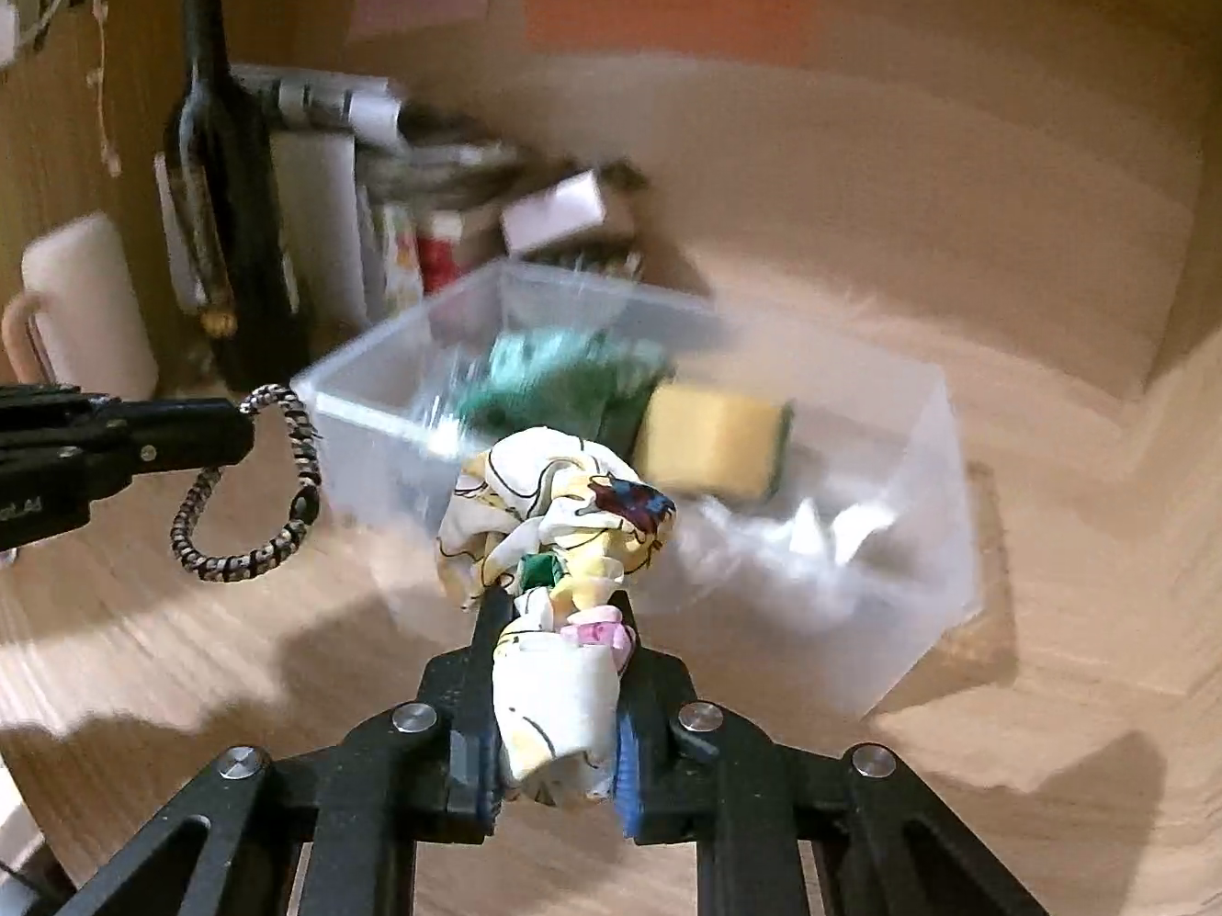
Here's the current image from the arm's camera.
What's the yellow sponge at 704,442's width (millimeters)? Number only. 34
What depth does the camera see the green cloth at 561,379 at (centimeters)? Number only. 19
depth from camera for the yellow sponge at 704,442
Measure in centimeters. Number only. 18
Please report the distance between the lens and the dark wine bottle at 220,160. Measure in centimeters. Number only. 26
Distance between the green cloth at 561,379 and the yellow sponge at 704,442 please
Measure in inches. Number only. 2
